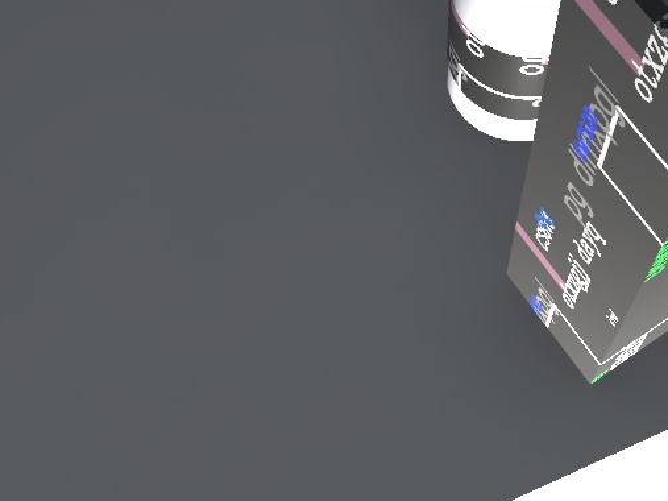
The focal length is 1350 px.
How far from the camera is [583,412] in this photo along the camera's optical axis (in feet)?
1.22

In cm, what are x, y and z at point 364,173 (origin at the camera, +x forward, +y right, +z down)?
(39.8, 0.9, -2.3)

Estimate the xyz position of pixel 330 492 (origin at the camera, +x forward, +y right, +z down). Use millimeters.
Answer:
(368, -1, 66)

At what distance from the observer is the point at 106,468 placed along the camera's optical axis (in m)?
0.37

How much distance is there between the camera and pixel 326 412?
376 mm

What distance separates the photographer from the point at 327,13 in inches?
16.40

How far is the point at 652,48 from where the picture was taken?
0.709ft

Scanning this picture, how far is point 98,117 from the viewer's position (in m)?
0.41

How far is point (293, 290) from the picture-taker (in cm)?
38.8

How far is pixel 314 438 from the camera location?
37.4 cm

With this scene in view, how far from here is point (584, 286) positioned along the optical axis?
325mm

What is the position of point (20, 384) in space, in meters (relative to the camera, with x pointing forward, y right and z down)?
(0.384, -0.089, 0.038)
